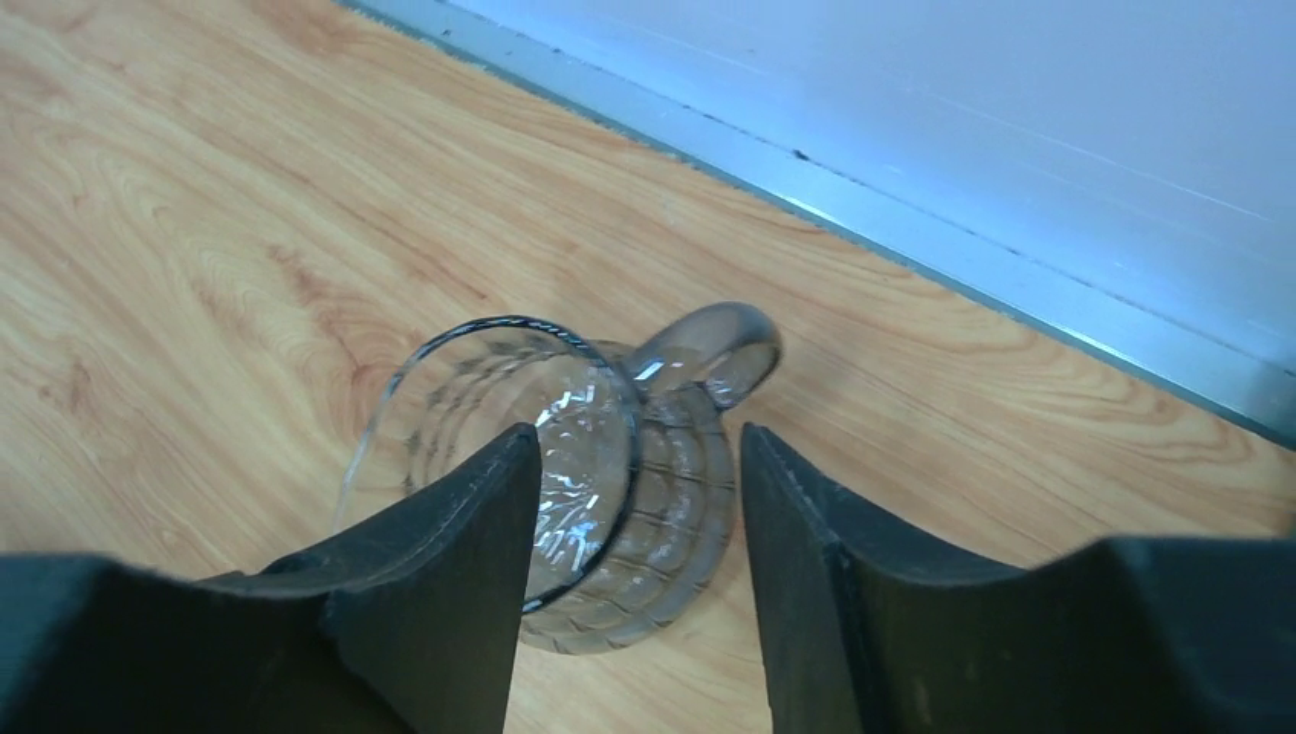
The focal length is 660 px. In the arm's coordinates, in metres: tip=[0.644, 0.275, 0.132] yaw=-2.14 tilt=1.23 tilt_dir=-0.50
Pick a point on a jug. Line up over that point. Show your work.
Jug: at (622, 404)
Going straight down, the gripper lands at: (677, 503)
Error right in the image ≈ -0.003 m
Error up in the image ≈ 0.016 m
Image right, in the arm's axes = (cos(yaw), sin(yaw)) = (cos(-2.14), sin(-2.14)) = (-0.539, -0.842)
Image up, in the arm's axes = (-sin(yaw), cos(yaw)) = (0.842, -0.539)
Move = error right · image right + error up · image up = -0.003 · (-0.539, -0.842) + 0.016 · (0.842, -0.539) = (0.015, -0.006) m
Target = tip + move = (0.644, 0.275) + (0.015, -0.006) = (0.659, 0.269) m
Length of the move = √(0.015² + (-0.006)²) = 0.016 m
Lined up to begin with (within 0.02 m)? 0.016 < 0.02, so yes
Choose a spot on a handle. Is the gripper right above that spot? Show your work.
Handle: at (717, 350)
Going straight down, the gripper lands at: (677, 503)
Error right in the image ≈ 0.023 m
Error up in the image ≈ 0.031 m
Image right, in the arm's axes = (cos(yaw), sin(yaw)) = (cos(-2.14), sin(-2.14)) = (-0.539, -0.842)
Image up, in the arm's axes = (-sin(yaw), cos(yaw)) = (0.842, -0.539)
Move = error right · image right + error up · image up = 0.023 · (-0.539, -0.842) + 0.031 · (0.842, -0.539) = (0.014, -0.036) m
Target = tip + move = (0.644, 0.275) + (0.014, -0.036) = (0.658, 0.239) m
Length of the move = √(0.014² + (-0.036)²) = 0.039 m
Lined up (within 0.02 m)? 0.039 ≥ 0.02, so no
